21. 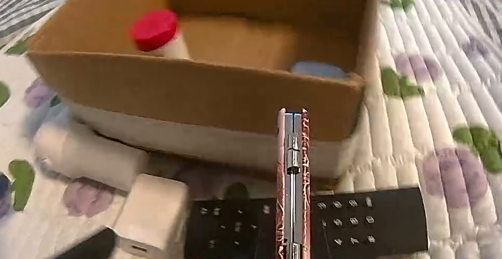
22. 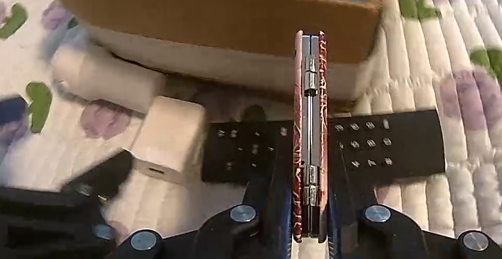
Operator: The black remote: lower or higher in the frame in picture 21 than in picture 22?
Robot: Lower
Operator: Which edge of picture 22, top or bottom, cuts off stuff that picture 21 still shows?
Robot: Top
